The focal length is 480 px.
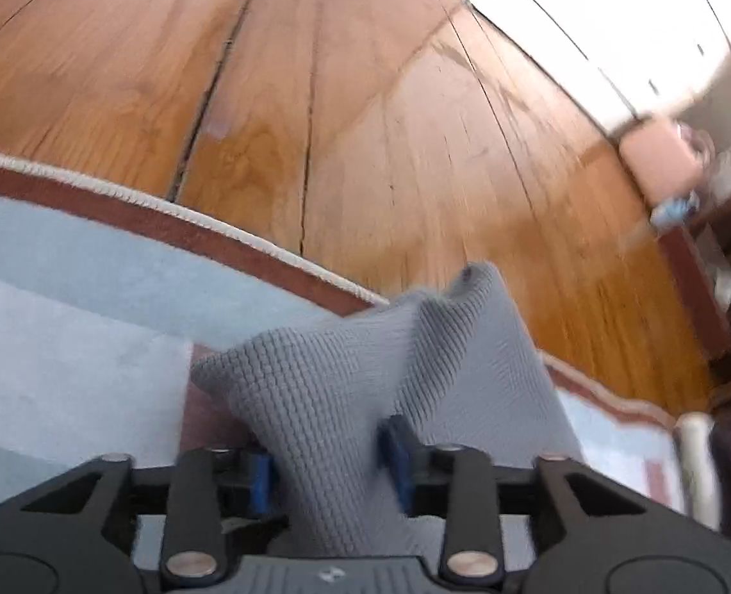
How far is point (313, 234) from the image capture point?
0.249 meters

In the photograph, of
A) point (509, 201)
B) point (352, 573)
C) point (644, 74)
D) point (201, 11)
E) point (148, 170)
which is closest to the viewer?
point (352, 573)

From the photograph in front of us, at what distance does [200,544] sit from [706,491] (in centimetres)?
56.7

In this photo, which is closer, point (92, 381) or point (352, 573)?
point (352, 573)

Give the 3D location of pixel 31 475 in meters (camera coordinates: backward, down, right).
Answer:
(-0.113, 0.054, -0.102)

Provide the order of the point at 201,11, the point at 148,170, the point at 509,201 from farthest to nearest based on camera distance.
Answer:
the point at 509,201
the point at 201,11
the point at 148,170

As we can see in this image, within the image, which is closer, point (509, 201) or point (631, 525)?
point (631, 525)

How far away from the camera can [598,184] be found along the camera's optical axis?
82.6cm

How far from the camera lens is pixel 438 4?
0.790 m

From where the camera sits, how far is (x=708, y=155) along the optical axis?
109.0cm

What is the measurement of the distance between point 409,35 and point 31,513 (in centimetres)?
62.3

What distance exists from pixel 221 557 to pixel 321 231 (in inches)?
8.14

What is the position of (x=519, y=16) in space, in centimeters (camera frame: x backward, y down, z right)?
(-103.5, -72.2, 40.5)

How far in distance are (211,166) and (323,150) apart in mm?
87

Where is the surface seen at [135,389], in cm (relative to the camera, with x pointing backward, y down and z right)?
(-15.0, 3.1, -7.9)

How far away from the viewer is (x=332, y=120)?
320 mm

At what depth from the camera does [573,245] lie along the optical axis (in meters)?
0.532

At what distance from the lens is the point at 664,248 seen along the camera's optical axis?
1.015 m

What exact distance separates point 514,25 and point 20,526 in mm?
1325

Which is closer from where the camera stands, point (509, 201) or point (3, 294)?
point (3, 294)

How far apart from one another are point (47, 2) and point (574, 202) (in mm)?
656

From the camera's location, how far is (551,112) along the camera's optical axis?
879 mm

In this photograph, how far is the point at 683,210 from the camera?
1.030 metres
